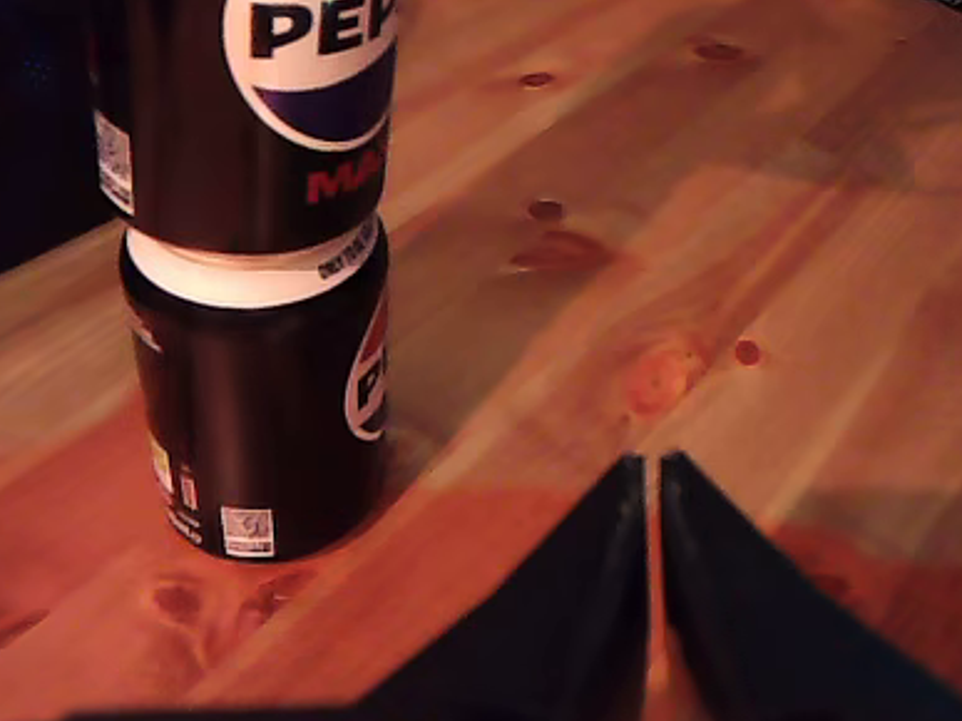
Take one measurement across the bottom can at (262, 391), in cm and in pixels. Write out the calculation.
True size ≈ 5.9 cm
Edge pixels: (144, 398), (383, 385)
Apparent size = √((383 - 144)² + (398 - 385)²) = 239 px
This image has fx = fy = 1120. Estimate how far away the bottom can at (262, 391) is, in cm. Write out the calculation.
Distance from the camera = focal length × true size / apparent size = 1120 × 5.9 / 239 = 27.6 cm
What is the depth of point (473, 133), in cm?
51.4
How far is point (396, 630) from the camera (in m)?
0.318
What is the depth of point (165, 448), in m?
0.297
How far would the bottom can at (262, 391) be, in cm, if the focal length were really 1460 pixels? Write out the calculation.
Distance from the camera = focal length × true size / apparent size = 1460 × 5.9 / 239 = 36.0 cm
